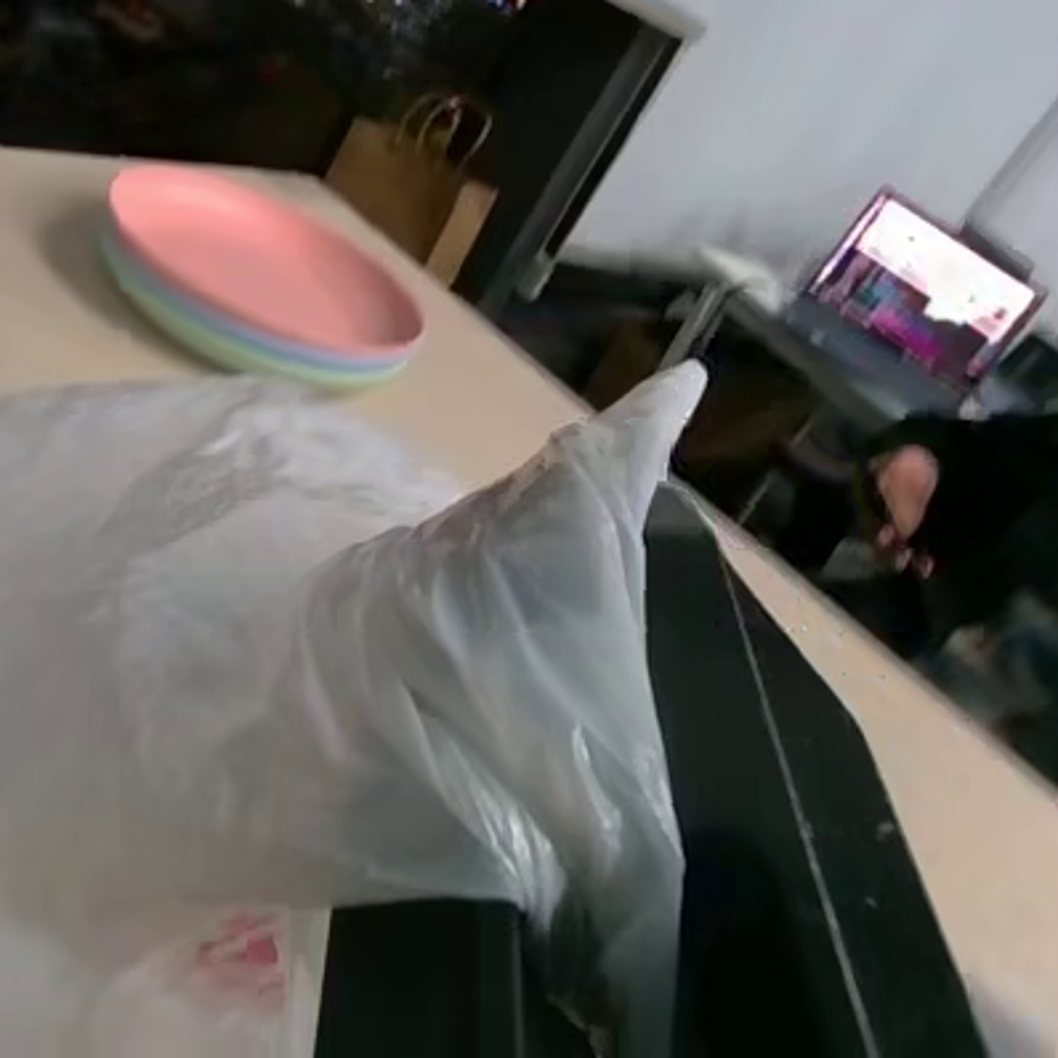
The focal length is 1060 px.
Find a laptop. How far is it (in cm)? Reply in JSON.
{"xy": [905, 301], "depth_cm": 162.1}
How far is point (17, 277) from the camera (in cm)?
51.6
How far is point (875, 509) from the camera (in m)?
1.042
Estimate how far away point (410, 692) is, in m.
0.063
